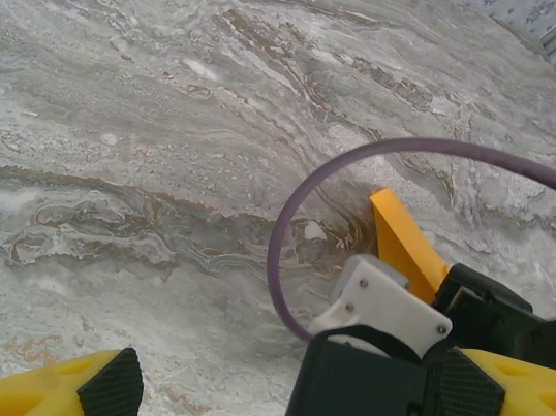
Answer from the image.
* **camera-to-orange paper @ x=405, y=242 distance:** 338 mm
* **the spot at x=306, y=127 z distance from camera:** 401 mm
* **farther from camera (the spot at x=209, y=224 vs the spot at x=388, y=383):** the spot at x=209, y=224
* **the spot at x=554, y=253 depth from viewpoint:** 495 mm
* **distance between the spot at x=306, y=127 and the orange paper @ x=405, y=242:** 148 mm
